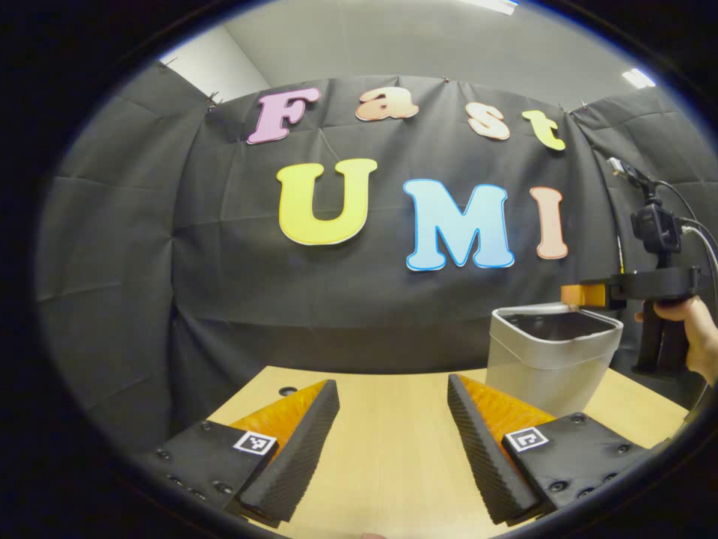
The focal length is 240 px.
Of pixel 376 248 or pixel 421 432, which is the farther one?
pixel 376 248

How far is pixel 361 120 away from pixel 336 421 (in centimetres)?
102.7

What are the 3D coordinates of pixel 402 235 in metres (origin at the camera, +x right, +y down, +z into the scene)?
(0.125, -0.114, 0.689)

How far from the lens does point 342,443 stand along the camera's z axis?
0.365 meters

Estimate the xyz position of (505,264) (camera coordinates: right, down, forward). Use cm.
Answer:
(45.0, -2.1, 64.4)

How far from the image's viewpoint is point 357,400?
538 mm

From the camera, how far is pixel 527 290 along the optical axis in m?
0.642

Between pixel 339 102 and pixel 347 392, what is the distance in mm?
1112

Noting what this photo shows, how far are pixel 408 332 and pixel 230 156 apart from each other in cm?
96.2

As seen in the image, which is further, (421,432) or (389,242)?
(389,242)

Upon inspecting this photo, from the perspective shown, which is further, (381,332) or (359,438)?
(381,332)

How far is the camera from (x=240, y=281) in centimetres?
72.6

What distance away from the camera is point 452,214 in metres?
0.653

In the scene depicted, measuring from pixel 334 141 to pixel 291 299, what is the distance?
612 mm

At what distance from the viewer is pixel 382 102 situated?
26.92 inches

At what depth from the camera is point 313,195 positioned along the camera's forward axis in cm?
70.4

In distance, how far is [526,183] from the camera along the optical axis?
63.7 centimetres

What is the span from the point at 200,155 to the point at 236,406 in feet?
3.401

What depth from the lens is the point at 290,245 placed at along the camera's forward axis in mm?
712

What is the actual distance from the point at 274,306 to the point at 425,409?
55.1cm

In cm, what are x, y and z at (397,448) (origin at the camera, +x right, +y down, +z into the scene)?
(6.4, 39.5, 33.8)
